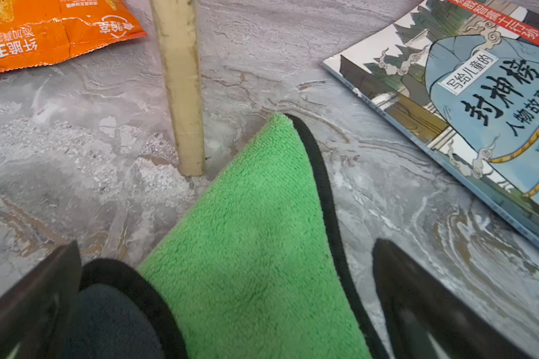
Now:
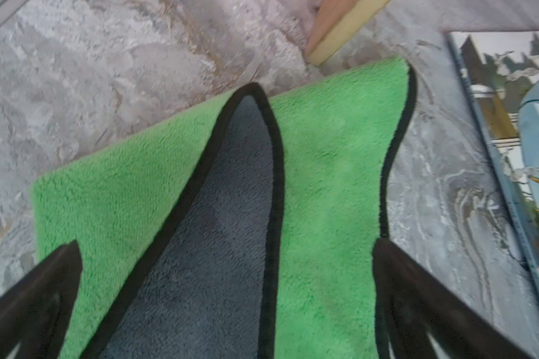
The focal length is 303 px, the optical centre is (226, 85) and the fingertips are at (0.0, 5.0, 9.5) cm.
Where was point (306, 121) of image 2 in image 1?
[205, 262]
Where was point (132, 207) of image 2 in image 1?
out of view
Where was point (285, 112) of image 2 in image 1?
[169, 269]
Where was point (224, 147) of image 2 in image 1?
out of view
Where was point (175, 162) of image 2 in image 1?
out of view
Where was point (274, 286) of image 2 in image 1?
out of view
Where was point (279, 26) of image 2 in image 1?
[140, 152]
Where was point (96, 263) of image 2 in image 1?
out of view
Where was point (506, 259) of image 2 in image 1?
out of view
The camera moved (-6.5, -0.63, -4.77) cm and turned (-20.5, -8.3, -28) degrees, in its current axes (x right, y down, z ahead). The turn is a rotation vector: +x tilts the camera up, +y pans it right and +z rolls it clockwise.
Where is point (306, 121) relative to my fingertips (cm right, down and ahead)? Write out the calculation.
In image 1: (205, 262)
Lens distortion: small
Without the rotation = (205, 262) rotated by (20.5, 8.3, 28) degrees = (201, 124)
Disparity in x = 201 − 306 = -105 px
Pixels from centre = 201 − 226 = -25 px
Depth = (focal length × move right − pixels from centre × move ahead) ÷ disparity = (303 × (-6.5) − (-25) × (-4.77)) ÷ (-105) = (-1969.5 − 119.25) ÷ (-105) = -2088.75 ÷ (-105) = 19.9 cm
Right of the camera ≈ 5.3 cm
Down from the camera ≈ 2.2 cm
Offset = (right, down, depth) − fingertips = (5.3, 2.2, 19.9) − (0.0, 5.0, 9.5) = (5.3, -2.8, 10.4) cm
Between the fingers? no
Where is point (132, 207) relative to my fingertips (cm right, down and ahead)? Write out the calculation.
In image 1: out of view, so can't triangulate
Depth by eye ≈ 15.6 cm
Right of the camera ≈ -4.8 cm
Down from the camera ≈ 5.9 cm
Offset = (right, down, depth) − fingertips = (-4.8, 5.9, 15.6) − (0.0, 5.0, 9.5) = (-4.8, 0.9, 6.1) cm
Between the fingers? no
